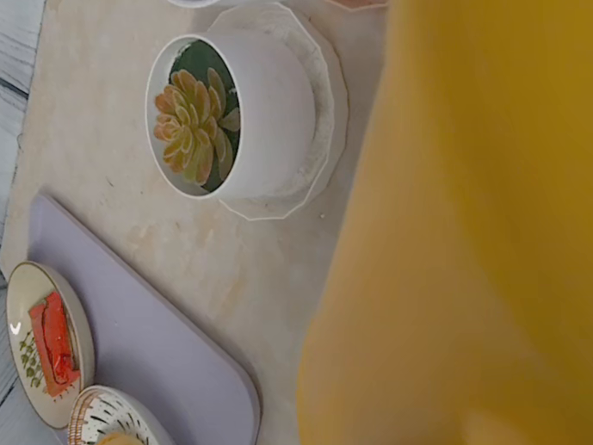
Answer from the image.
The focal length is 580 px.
(1) Pick the farther one: the surface at (145, 314) or the surface at (263, 128).
Solution: surface at (145, 314)
(2) Find the distance between the surface at (120, 442) and the camera. (in cm)
Solution: 53.4
(3) Would you say the surface at (92, 0) lies more than 20cm from where the camera is? (yes/no)
Solution: yes
(4) What distance separates the surface at (122, 74) from the camera? (in cm)
Solution: 47.5
(5) how far apart the surface at (263, 128) and the surface at (120, 442)
(in cm)
Solution: 35.7
(6) Which is nearest the camera out of the surface at (15, 430) and the surface at (293, 316)?
Solution: surface at (293, 316)
(7) How far apart, point to point, are the surface at (293, 316) and the surface at (145, 314)? (in cm)
Solution: 17.2
